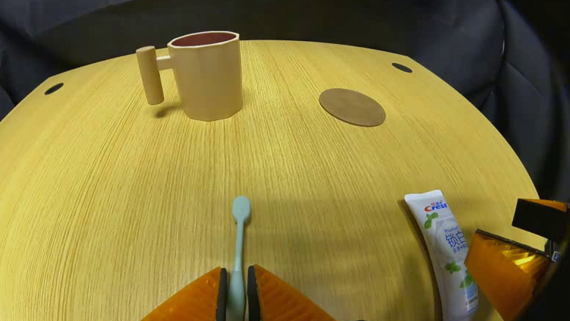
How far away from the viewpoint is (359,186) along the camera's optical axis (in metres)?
0.203

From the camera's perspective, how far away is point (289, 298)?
9.7 cm

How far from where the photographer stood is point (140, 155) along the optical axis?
20.0 centimetres

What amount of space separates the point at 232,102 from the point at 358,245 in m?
0.202

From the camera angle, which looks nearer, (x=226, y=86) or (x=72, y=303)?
(x=72, y=303)

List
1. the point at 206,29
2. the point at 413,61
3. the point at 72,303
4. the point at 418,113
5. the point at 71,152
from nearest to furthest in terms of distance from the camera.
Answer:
the point at 72,303 → the point at 71,152 → the point at 418,113 → the point at 206,29 → the point at 413,61

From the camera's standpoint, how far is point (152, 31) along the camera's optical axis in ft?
1.328

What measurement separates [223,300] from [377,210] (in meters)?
0.147

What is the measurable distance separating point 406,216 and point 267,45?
1.475 ft

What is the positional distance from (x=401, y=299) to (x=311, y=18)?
596 millimetres

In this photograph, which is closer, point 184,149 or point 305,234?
point 305,234

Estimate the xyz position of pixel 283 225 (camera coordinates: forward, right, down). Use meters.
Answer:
(0.168, 0.000, 0.054)

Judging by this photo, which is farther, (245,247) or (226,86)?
(226,86)

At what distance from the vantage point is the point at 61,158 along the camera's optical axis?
0.181m

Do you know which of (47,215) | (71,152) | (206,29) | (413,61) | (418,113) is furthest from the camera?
(413,61)

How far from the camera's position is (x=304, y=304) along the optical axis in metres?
0.092

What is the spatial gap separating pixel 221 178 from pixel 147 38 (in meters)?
0.488

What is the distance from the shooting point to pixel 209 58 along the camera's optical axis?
0.632 feet

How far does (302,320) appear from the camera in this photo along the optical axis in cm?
7.9

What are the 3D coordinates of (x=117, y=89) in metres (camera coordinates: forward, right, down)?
(0.295, -0.264, -0.140)

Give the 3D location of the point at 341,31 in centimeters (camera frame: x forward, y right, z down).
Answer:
(49.7, 15.8, -36.6)

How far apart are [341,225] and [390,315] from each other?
0.092m

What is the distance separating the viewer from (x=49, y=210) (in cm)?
13.4
